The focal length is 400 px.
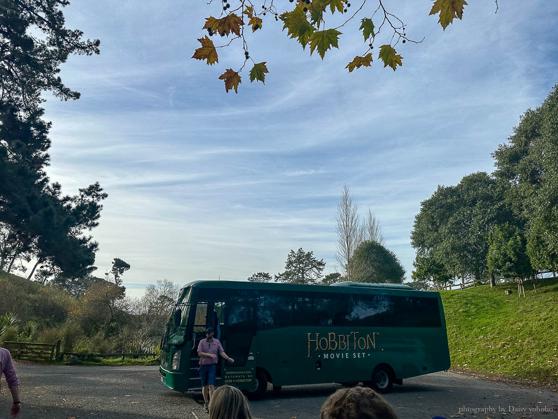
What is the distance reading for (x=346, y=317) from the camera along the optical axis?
1339cm

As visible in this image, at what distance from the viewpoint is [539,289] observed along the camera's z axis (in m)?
31.0

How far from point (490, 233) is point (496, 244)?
3.42 metres

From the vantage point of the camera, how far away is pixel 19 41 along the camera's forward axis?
50.2ft

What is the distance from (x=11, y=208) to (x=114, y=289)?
50.6 ft

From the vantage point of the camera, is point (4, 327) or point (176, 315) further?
point (4, 327)

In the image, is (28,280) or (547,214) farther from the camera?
(28,280)

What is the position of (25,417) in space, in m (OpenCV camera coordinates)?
(-5.56, 4.55, 8.79)

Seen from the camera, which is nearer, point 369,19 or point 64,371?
point 369,19

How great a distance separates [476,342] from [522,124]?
22.7 meters

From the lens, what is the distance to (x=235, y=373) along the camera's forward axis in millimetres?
11312

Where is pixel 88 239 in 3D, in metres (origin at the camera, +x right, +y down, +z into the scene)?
(-9.80, 1.55, 20.56)

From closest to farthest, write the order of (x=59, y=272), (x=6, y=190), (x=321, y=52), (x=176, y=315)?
(x=321, y=52), (x=176, y=315), (x=6, y=190), (x=59, y=272)

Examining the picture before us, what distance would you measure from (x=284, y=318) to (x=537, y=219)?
22.1m

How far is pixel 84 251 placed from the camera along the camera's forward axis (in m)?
19.3

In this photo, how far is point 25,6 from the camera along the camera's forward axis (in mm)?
15531

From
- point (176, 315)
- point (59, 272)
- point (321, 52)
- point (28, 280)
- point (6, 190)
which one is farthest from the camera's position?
point (28, 280)

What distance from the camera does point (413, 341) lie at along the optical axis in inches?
555

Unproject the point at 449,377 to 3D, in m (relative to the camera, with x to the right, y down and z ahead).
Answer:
(7.62, 7.50, 17.88)

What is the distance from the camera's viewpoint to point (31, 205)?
16.0m

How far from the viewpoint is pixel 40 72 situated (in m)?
16.3

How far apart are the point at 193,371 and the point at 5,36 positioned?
1437cm

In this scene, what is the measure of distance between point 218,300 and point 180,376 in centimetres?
221
